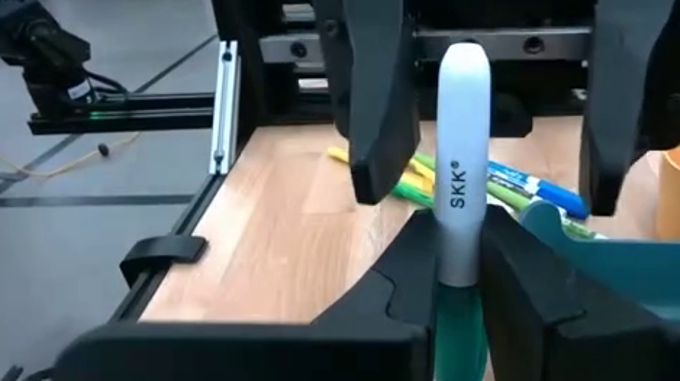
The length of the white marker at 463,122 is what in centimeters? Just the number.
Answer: 4.9
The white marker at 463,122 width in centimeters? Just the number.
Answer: 1.0
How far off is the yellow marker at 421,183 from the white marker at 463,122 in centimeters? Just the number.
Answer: 34.4
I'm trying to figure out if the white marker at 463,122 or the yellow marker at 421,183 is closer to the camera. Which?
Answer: white marker
